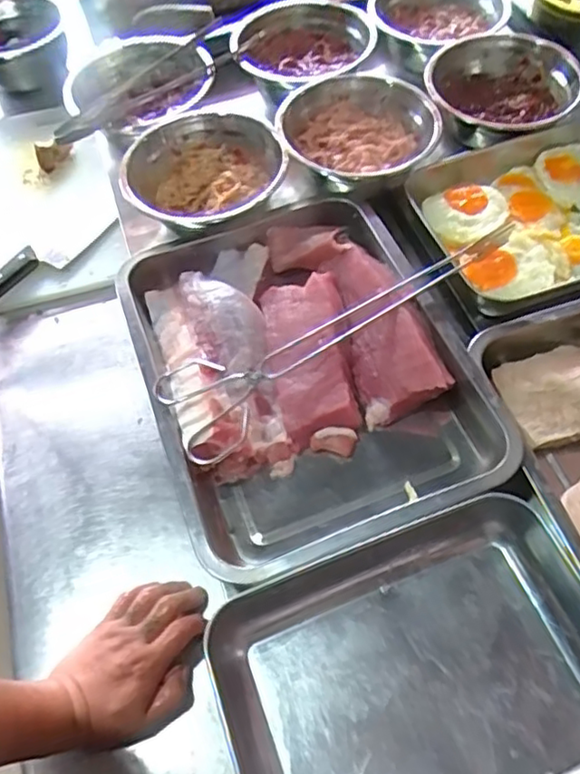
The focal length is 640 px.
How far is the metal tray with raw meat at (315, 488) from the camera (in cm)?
57.3
